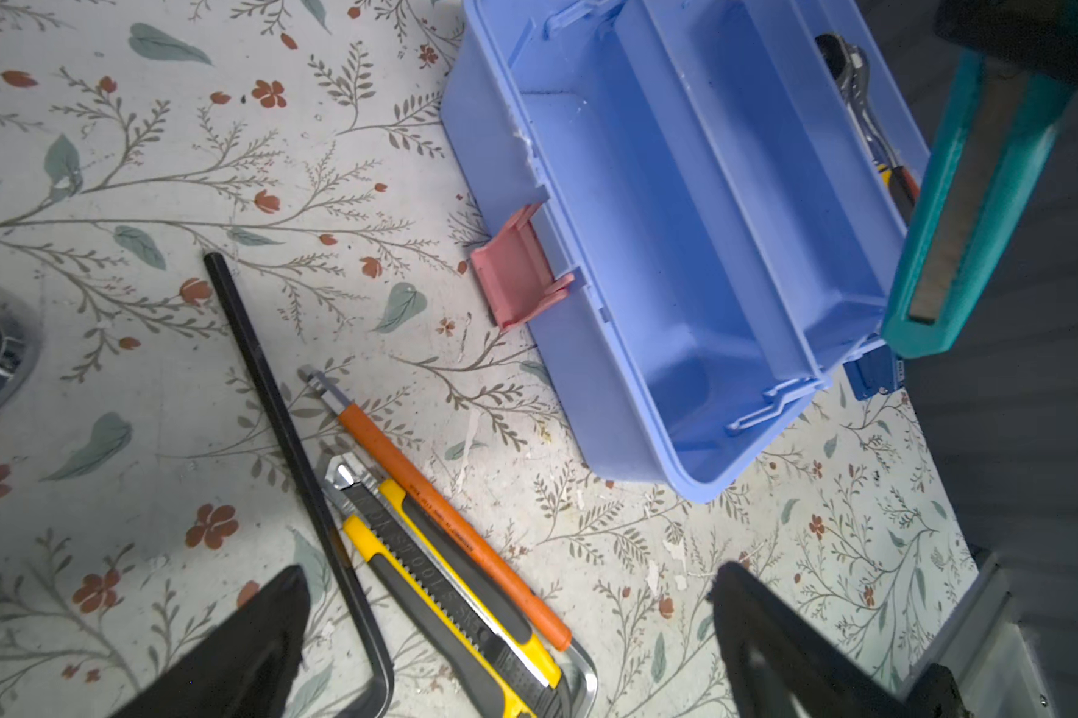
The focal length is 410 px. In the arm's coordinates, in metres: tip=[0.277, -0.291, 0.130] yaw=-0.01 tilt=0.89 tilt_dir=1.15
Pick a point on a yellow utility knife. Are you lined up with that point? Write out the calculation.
Yellow utility knife: pixel (451, 575)
Where the gripper would land if lowered straight down: (400, 549)
Gap right in the image ≈ 0.024 m
Gap up in the image ≈ -0.012 m
Image right, in the arm's axes = (cos(yaw), sin(yaw)) = (cos(-0.01), sin(-0.01)) = (1.000, -0.010)
Image up, in the arm's axes = (-sin(yaw), cos(yaw)) = (0.010, 1.000)
Move = gap right × image right + gap up × image up = 0.024 × (1.000, -0.010) + (-0.012) × (0.010, 1.000) = (0.024, -0.012) m
Target = tip + move = (0.277, -0.291) + (0.024, -0.012) = (0.301, -0.303) m
Length of the move = √(0.024² + (-0.012)²) = 0.027 m
Lined up (within 0.02 m)? 0.027 ≥ 0.02, so no
